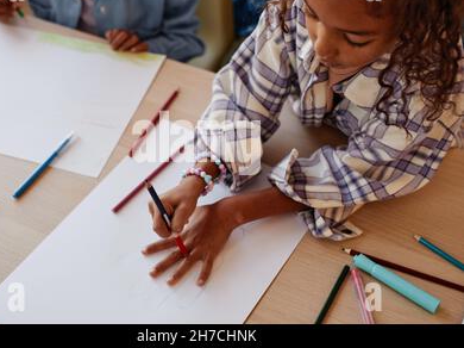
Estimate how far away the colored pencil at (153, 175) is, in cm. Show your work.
Opposite edges: (112, 212), (185, 145)
Actual span parallel to the image plane ≈ 14.1 cm
Span in the image = √((185 − 112)² + (212 − 145)²) = 99 px
Focal length ≈ 590 px
Depth = focal length × actual span ÷ span in the image = 590 × 14.1 ÷ 99 = 84.0 cm
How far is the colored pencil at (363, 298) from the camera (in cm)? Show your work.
Opposite edges: (354, 267), (369, 324)
Actual span parallel to the image plane ≈ 7.1 cm
Span in the image = √((369 − 354)² + (324 − 267)²) = 59 px
Depth = focal length × actual span ÷ span in the image = 590 × 7.1 ÷ 59 = 71.0 cm
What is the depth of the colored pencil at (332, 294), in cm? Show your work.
Opposite edges: (348, 265), (317, 324)
Actual span parallel to the image plane ≈ 8.2 cm
Span in the image = √((348 − 317)² + (324 − 265)²) = 67 px
Depth = focal length × actual span ÷ span in the image = 590 × 8.2 ÷ 67 = 72.2 cm
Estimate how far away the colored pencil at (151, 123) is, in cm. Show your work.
Opposite edges: (179, 89), (128, 155)
Actual span parallel to the image plane ≈ 13.1 cm
Span in the image = √((179 − 128)² + (155 − 89)²) = 83 px
Depth = focal length × actual span ÷ span in the image = 590 × 13.1 ÷ 83 = 93.1 cm
